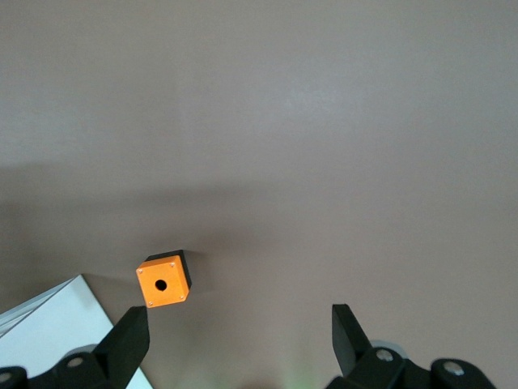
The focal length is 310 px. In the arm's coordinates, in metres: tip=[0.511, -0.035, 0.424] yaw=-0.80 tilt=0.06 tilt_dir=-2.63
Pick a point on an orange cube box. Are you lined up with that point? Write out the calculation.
Orange cube box: at (164, 279)
Going straight down, the gripper lands at: (256, 187)
Error right in the picture ≈ -0.164 m
Error up in the picture ≈ -0.153 m
Picture right, in the arm's axes = (cos(yaw), sin(yaw)) = (cos(-0.80), sin(-0.80)) = (0.697, -0.717)
Picture up, in the arm's axes = (-sin(yaw), cos(yaw)) = (0.717, 0.697)
Move = error right × picture right + error up × picture up = -0.164 × (0.697, -0.717) + (-0.153) × (0.717, 0.697) = (-0.224, 0.011) m
New position = tip + move = (0.511, -0.035) + (-0.224, 0.011) = (0.287, -0.024) m
Length of the move = √((-0.224)² + 0.011²) = 0.224 m
Lined up (within 0.02 m)? 0.224 ≥ 0.02, so no
